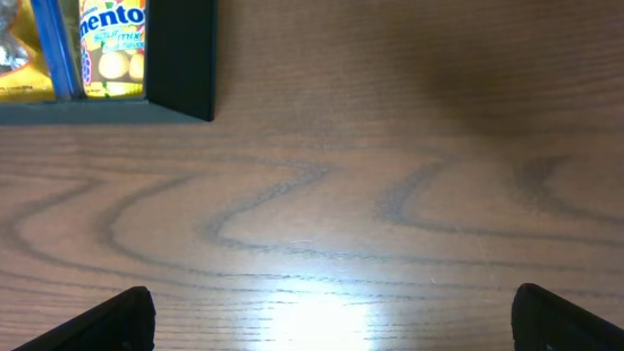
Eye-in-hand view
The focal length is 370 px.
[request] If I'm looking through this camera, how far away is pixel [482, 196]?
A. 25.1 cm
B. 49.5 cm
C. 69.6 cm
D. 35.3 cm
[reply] A
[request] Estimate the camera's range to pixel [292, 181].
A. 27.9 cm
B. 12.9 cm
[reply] A
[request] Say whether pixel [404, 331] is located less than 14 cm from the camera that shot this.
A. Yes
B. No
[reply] B
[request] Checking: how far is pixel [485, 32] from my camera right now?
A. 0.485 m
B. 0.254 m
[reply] B
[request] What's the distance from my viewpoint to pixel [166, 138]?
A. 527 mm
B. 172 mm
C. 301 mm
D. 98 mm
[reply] C
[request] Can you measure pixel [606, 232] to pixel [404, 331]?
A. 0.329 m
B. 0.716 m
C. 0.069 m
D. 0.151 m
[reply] D
